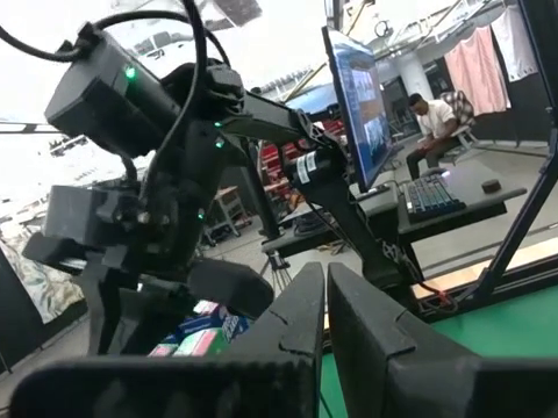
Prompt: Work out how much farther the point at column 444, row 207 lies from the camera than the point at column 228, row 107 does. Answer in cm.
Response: 72.3 cm

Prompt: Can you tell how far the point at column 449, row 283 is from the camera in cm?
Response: 76.4 cm

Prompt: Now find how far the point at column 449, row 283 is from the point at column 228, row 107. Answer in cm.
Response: 63.7 cm

